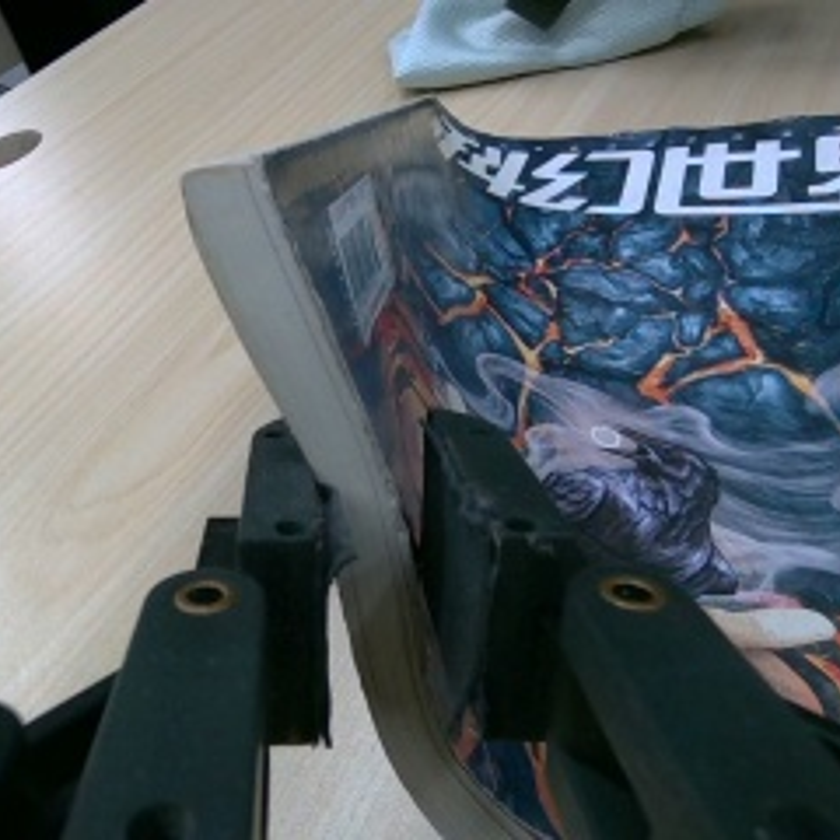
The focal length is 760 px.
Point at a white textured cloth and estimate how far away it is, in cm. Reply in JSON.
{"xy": [467, 43], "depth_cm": 36.3}
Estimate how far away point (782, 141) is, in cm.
26.7
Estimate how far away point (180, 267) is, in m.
0.31
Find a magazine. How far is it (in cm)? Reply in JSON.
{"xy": [722, 306], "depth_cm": 22.1}
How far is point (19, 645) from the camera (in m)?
0.20
